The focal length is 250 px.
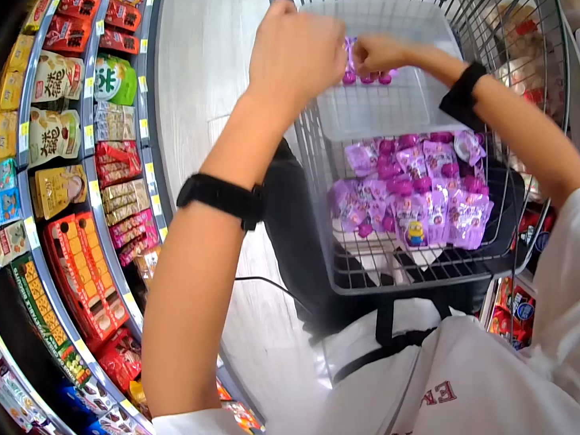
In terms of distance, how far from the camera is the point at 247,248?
3.632 feet

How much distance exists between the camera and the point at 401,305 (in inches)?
16.60

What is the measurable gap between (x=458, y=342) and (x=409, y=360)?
119 millimetres

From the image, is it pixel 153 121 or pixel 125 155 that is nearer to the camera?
pixel 125 155

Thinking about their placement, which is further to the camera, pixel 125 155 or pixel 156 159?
pixel 156 159

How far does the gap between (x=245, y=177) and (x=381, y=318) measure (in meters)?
0.380

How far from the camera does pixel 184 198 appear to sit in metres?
0.161

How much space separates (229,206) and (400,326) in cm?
38.1

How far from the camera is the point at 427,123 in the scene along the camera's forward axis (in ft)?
1.598

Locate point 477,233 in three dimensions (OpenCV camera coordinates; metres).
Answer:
(0.323, 0.025, 0.336)

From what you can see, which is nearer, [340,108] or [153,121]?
[340,108]

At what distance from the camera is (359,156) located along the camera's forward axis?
50.1cm

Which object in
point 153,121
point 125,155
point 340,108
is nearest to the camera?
point 340,108

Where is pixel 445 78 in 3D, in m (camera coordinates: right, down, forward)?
(0.199, -0.192, 0.240)

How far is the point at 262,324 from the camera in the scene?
126.9cm

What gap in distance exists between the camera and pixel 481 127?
9.38 inches

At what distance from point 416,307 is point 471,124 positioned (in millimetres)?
352

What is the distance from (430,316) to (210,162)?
1.515 ft

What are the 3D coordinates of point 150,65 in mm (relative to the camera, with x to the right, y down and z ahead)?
(-721, -743, 892)

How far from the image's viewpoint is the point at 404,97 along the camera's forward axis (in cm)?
49.1

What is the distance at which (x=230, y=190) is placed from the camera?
161mm

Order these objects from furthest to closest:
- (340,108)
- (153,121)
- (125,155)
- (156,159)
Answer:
(156,159)
(153,121)
(125,155)
(340,108)

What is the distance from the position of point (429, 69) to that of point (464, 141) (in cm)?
19.2
